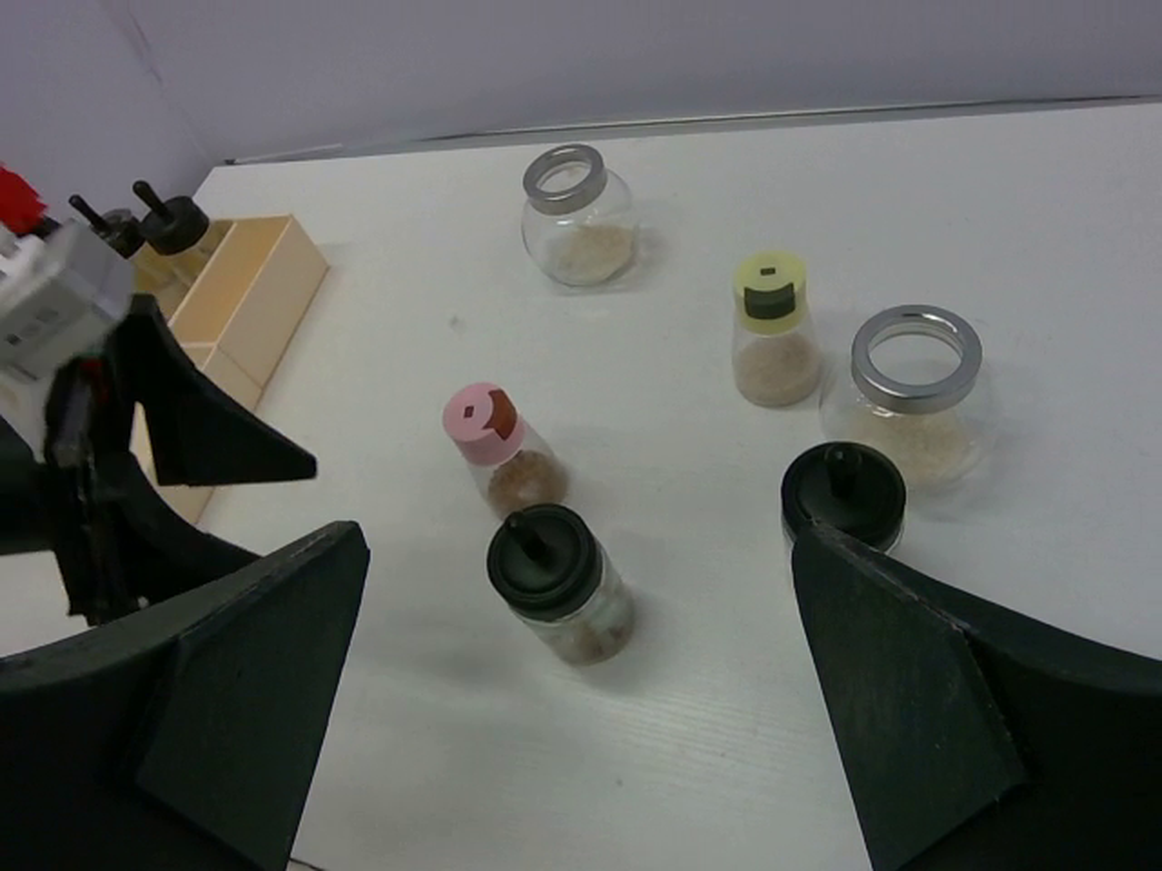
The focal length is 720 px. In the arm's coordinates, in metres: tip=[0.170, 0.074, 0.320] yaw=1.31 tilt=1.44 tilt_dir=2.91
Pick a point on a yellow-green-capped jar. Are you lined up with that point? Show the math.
Yellow-green-capped jar: at (774, 327)
Going straight down, the gripper lands at: (730, 763)
Gap right in the picture ≈ 0.064 m
Gap up in the picture ≈ 0.248 m
Picture right, in the arm's axes = (cos(yaw), sin(yaw)) = (cos(1.31), sin(1.31)) = (0.258, 0.966)
Picture up, in the arm's axes = (-sin(yaw), cos(yaw)) = (-0.966, 0.258)
Move = gap right · picture right + gap up · picture up = 0.064 · (0.258, 0.966) + 0.248 · (-0.966, 0.258) = (-0.223, 0.126) m
New position = tip + move = (0.170, 0.074) + (-0.223, 0.126) = (-0.053, 0.200) m
Length of the move = √((-0.223)² + 0.126²) = 0.256 m
Lined up (within 0.02 m)? 0.256 ≥ 0.02, so no
